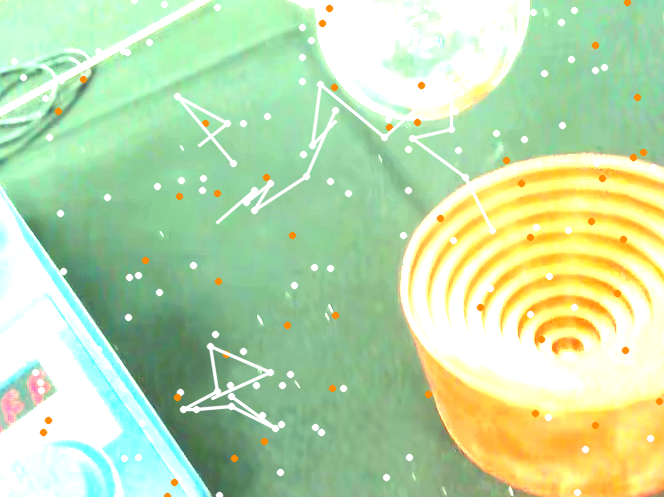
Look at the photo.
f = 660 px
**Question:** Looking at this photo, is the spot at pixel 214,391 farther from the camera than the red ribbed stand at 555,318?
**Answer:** yes

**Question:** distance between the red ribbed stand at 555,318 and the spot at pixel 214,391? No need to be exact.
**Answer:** around 5 in

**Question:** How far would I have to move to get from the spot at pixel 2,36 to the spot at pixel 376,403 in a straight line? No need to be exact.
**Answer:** around 22 in

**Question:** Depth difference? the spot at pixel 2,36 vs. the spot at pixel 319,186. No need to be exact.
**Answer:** around 11 in

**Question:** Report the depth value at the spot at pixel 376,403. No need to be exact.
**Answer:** around 9 in

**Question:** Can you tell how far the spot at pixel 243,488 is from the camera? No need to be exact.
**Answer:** around 9 in

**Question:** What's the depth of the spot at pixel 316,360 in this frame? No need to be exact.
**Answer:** around 10 in

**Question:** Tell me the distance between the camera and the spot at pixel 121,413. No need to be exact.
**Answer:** around 8 in

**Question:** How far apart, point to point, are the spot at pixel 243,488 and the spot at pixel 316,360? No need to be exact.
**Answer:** around 2 in

